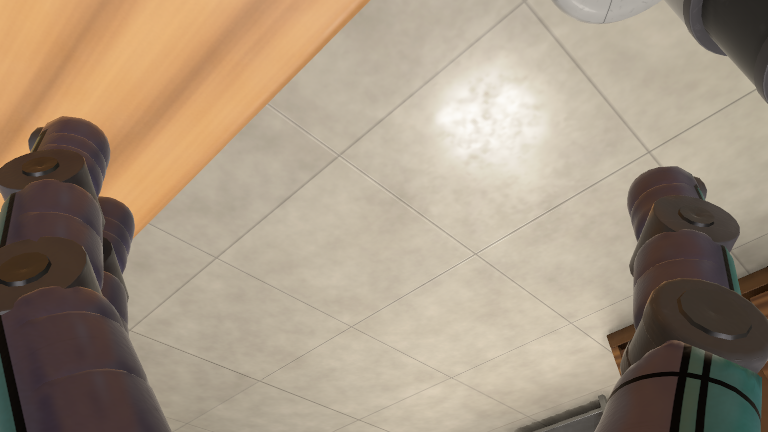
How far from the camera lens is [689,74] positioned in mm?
1301

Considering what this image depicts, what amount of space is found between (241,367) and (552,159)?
5.085ft

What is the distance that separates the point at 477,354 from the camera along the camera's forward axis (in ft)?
7.348

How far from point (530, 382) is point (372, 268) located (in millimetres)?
1095

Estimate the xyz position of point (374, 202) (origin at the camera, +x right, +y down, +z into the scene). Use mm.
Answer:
(-28, -40, 1590)

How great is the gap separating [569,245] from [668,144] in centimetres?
44.5

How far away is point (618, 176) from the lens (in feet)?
5.038

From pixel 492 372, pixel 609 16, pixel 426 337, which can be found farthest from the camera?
pixel 492 372

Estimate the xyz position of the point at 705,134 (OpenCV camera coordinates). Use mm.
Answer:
(857, -217, 1433)

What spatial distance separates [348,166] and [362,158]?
48 mm

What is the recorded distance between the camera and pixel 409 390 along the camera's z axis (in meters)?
2.460

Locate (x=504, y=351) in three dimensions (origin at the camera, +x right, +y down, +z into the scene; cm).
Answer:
(49.9, 56.1, 222.7)

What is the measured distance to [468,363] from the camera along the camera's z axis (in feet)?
7.521

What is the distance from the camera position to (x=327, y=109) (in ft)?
4.434

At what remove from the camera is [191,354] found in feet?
7.191

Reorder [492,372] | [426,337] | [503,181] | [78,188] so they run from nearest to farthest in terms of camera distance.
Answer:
[78,188], [503,181], [426,337], [492,372]

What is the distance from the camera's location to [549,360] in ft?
7.508

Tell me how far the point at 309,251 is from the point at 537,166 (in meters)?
0.756

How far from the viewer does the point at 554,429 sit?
2643mm

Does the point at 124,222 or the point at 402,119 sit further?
the point at 402,119

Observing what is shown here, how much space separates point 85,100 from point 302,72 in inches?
38.66

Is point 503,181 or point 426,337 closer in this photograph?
point 503,181

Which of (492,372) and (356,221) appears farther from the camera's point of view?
(492,372)
